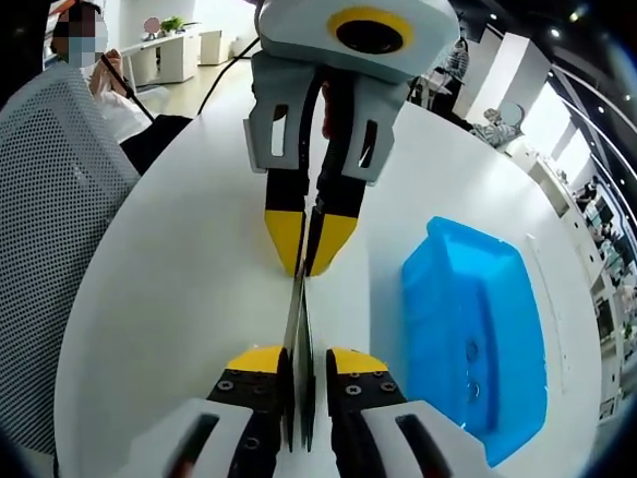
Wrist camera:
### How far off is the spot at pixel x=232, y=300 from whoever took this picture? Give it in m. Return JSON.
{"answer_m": 0.130}

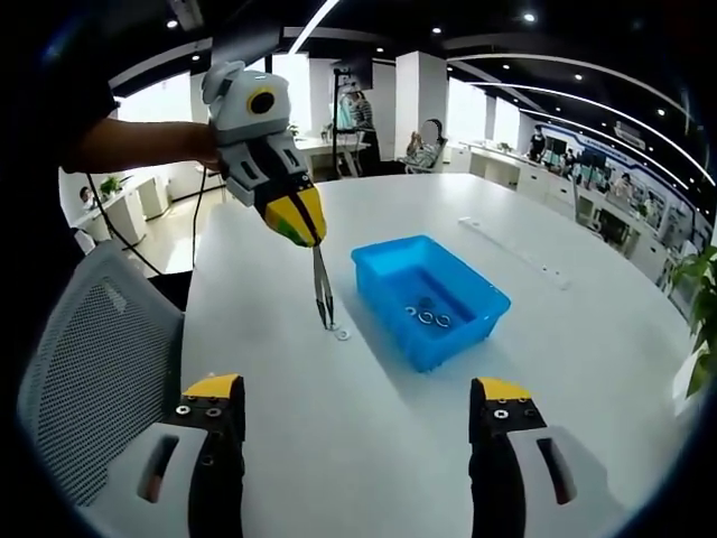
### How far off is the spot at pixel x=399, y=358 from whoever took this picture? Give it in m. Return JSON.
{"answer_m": 0.226}

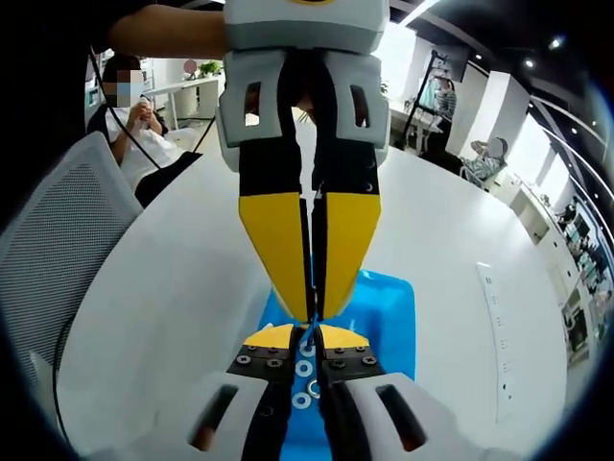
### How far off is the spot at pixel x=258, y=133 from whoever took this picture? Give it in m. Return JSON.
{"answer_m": 0.068}

